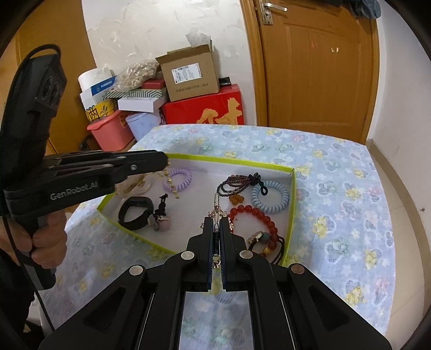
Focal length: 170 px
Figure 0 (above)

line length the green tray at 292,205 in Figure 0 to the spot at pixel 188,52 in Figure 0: 28.4 inches
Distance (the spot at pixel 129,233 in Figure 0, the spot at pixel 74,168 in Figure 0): 6.2 inches
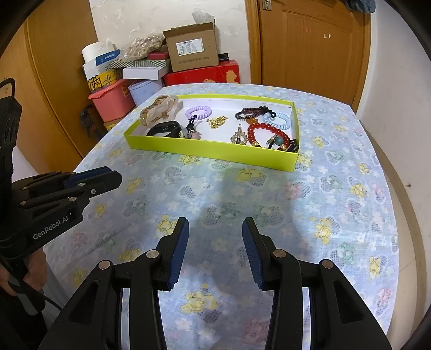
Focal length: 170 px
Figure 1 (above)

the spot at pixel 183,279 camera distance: 5.3 inches
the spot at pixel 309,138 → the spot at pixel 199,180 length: 7.5 inches
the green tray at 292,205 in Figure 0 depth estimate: 7.0 inches
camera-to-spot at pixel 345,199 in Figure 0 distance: 7.4 inches
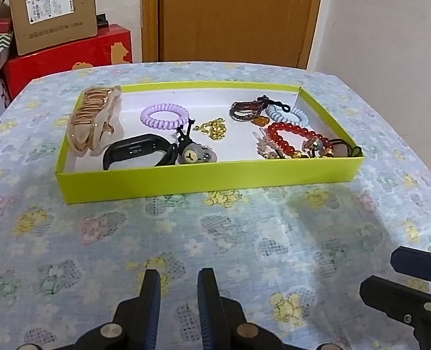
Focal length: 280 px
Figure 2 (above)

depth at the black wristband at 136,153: 9.6 inches
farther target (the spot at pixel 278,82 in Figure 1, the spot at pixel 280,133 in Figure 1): the spot at pixel 278,82 in Figure 1
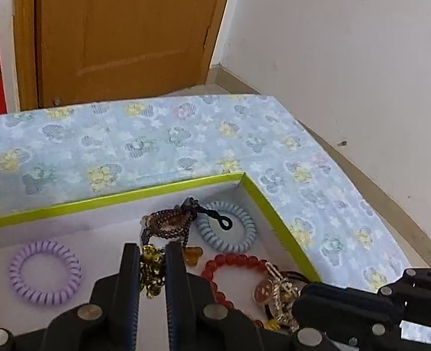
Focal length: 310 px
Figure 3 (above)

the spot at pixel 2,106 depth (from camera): 24.6 inches
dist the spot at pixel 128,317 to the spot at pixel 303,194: 11.3 inches
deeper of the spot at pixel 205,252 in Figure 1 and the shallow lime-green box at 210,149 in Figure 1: the shallow lime-green box at 210,149 in Figure 1
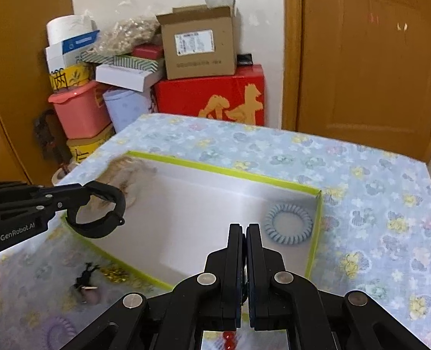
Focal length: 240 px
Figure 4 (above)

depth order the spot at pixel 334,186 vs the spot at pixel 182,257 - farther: the spot at pixel 334,186
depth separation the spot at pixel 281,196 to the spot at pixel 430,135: 23.1 inches
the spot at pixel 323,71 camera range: 31.5 inches
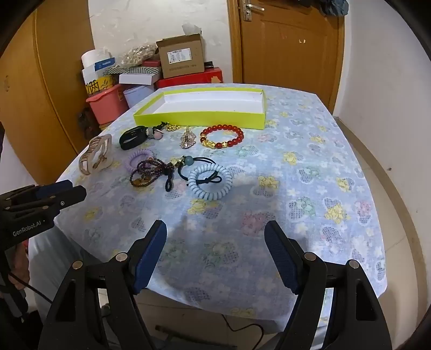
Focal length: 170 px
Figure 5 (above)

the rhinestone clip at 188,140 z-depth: 10.7 inches
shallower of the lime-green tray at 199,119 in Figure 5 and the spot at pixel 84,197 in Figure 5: the spot at pixel 84,197 in Figure 5
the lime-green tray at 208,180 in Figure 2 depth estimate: 8.6 inches
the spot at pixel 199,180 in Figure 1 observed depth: 8.2 inches
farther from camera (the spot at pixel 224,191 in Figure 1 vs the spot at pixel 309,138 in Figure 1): the spot at pixel 309,138 in Figure 1
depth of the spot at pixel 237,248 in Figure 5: 5.8 inches
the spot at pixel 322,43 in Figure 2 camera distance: 52.8 inches
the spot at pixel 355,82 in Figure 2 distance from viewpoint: 48.9 inches
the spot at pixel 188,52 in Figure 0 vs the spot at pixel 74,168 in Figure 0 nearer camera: the spot at pixel 74,168 in Figure 0
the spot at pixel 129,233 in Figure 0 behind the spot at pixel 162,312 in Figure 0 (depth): 6.6 inches
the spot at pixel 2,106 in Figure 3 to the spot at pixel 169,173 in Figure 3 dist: 24.2 inches
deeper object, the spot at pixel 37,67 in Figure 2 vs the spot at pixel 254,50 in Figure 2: the spot at pixel 254,50 in Figure 2
